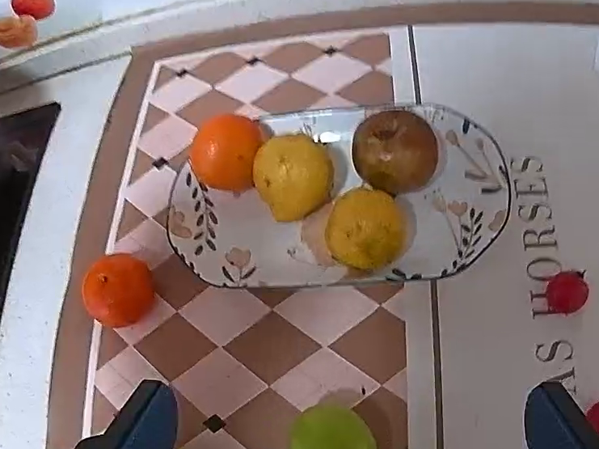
(1) If the lemon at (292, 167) slid into the brown apple, which way would the brown apple get knocked from the camera's view, right or left?
Solution: Right
(2) If every pixel's x is replaced by the image width minus x, which side of the lemon does the brown apple land on, right or left?
Solution: Left
(3) If objects in the photo were listed from top to bottom, which of the red cherry tomato at (565, 291) or the brown apple would come earlier?
Solution: The brown apple
(4) On a mirror-reversed display of this view, which side of the red cherry tomato at (565, 291) would the green fruit at (332, 445) show up on, left or right?
Solution: Right
(5) Would a gripper nudging the red cherry tomato at (565, 291) straight to the image's closest side edge push it left or right?
Solution: Right
